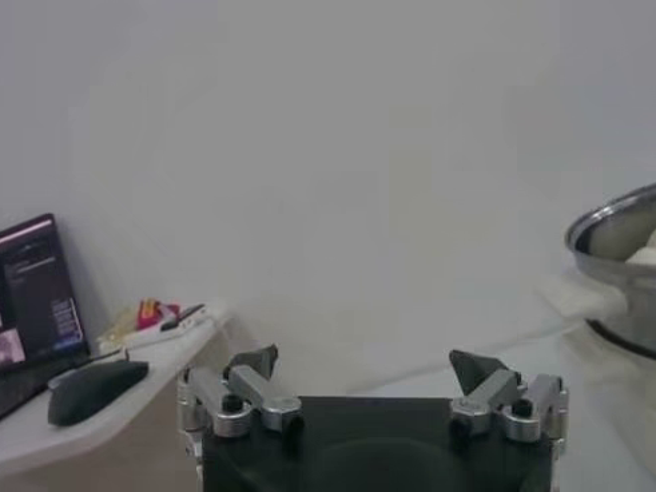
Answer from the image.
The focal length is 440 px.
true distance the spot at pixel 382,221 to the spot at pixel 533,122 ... 10.4 inches
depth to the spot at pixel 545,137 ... 24.7 inches
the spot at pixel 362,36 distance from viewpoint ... 25.3 inches
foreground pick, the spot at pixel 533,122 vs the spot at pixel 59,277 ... the spot at pixel 533,122
